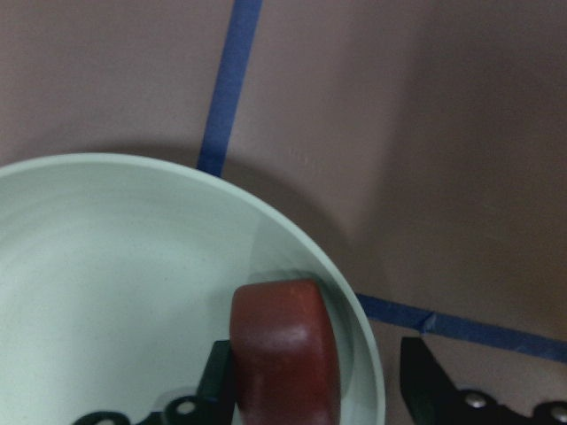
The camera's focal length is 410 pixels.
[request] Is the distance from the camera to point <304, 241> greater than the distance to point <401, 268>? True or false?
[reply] false
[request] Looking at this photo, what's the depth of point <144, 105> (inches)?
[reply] Looking through the camera, point <144, 105> is about 6.1 inches away.
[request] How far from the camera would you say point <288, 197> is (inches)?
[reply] Point <288, 197> lies at roughly 6.4 inches from the camera.
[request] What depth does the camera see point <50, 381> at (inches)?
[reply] The distance between the lens and point <50, 381> is 6.7 inches.
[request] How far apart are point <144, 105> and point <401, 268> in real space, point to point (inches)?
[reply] A string stretched from point <144, 105> to point <401, 268> would measure 4.8 inches.
